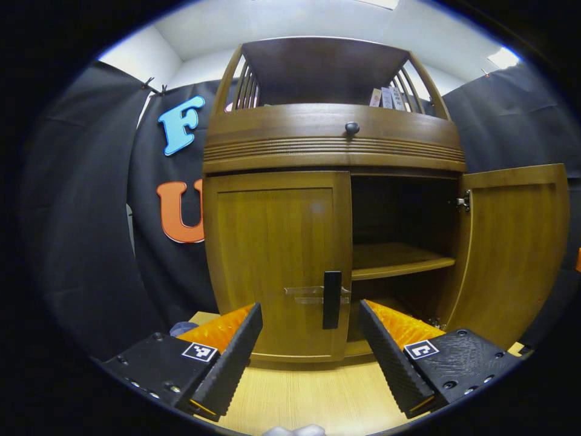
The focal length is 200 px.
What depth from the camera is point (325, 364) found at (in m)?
0.363

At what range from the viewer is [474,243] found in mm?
248

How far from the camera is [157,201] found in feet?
2.246

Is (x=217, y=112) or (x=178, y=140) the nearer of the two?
(x=217, y=112)

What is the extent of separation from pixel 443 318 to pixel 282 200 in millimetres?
498

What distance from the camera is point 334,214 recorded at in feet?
1.008

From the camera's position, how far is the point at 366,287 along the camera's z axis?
0.640m

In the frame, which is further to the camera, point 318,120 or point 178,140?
point 178,140

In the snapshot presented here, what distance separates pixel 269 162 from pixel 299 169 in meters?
0.051

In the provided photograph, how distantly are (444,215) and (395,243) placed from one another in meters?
0.215

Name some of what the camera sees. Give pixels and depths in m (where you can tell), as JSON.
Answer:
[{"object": "black handle", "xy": [331, 299], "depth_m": 0.304}, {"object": "wooden shoe cabinet", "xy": [327, 136], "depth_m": 0.299}, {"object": "light wooden floor", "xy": [315, 393]}, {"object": "round knob", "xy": [351, 128], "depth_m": 0.286}, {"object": "shelf", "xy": [397, 259], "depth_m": 0.378}]

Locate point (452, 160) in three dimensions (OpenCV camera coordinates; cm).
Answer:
(32.3, -13.8, 27.2)

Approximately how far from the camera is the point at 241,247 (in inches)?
12.48

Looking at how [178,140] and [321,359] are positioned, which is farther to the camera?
[178,140]

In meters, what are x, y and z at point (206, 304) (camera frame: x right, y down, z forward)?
(-0.387, 0.431, 0.727)

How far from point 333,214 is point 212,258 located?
0.230 meters

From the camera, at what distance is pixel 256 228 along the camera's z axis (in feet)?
1.032

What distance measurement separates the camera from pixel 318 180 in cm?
30.6
